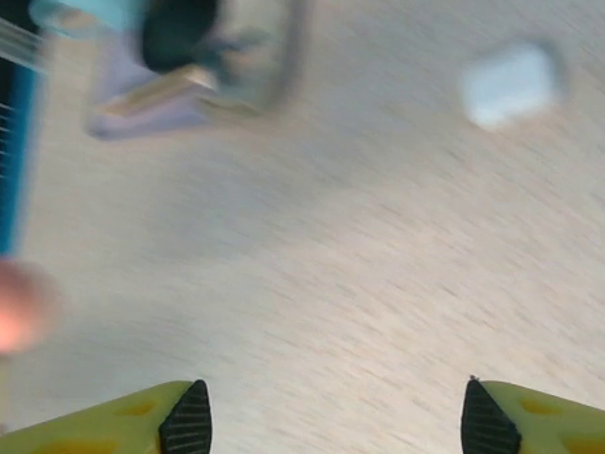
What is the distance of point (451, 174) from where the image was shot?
0.354m

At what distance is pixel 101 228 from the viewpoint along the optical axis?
0.598 metres

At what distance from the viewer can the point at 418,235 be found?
0.361 metres

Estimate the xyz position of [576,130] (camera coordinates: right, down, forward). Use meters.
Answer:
(0.167, -0.059, 0.310)

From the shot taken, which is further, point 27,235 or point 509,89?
point 27,235

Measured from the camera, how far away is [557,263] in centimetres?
30.2

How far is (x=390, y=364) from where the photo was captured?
0.354m

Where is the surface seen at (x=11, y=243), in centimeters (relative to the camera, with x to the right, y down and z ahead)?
(-40.3, 2.2, 74.2)

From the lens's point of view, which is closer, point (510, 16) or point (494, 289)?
point (494, 289)

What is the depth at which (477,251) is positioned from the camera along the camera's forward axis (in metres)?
0.333

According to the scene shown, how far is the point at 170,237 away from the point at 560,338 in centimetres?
36.1

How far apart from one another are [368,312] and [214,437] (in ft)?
0.570

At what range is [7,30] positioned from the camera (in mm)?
806

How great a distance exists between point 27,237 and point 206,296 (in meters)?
0.355

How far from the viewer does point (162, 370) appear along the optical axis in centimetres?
48.9

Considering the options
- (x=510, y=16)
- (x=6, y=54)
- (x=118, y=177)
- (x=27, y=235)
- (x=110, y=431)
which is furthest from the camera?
(x=6, y=54)

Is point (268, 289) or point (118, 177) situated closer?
point (268, 289)

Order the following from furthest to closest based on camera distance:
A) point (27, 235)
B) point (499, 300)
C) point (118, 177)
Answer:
point (27, 235) → point (118, 177) → point (499, 300)

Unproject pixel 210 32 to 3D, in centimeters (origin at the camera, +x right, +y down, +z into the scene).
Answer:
(-9.2, -19.5, 52.5)

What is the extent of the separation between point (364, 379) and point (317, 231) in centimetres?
11.8

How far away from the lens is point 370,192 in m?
0.392

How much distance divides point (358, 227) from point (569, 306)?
0.155 m
